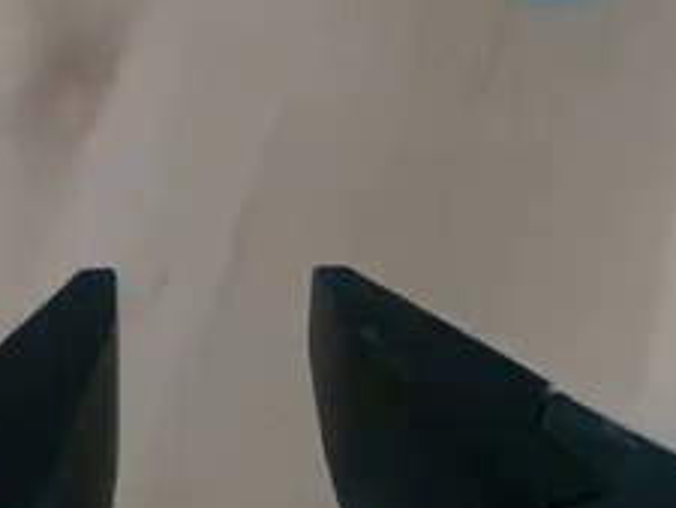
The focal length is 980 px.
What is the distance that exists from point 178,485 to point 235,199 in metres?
0.070

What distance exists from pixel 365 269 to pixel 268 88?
5.5 centimetres

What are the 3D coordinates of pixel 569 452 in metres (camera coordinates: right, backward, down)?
(0.015, -0.070, 0.013)

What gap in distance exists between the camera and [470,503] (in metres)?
0.079

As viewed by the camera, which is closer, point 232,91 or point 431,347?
point 431,347

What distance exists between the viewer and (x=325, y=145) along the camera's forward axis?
24.5 centimetres

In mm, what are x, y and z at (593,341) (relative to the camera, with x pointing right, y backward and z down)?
(53, -225, 18)

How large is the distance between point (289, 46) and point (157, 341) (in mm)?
85

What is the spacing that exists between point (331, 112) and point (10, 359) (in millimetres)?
179

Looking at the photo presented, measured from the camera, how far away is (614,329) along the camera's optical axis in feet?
0.740

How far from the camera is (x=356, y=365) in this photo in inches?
3.85

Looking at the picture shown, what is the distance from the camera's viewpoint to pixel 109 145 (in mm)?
252

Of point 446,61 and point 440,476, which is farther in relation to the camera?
point 446,61

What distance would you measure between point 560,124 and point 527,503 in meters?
0.181

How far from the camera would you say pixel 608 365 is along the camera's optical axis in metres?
0.223

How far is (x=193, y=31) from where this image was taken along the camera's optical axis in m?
0.260

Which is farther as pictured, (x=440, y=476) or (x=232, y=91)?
(x=232, y=91)

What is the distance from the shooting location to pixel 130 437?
0.228 meters

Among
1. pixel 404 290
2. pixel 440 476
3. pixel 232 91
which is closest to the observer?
pixel 440 476

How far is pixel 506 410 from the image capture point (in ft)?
0.249

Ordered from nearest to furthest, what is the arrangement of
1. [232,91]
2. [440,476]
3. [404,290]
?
[440,476]
[404,290]
[232,91]

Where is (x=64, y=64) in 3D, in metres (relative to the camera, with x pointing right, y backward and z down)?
(-0.077, -0.262, -0.053)

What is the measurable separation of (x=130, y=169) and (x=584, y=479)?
7.80 inches
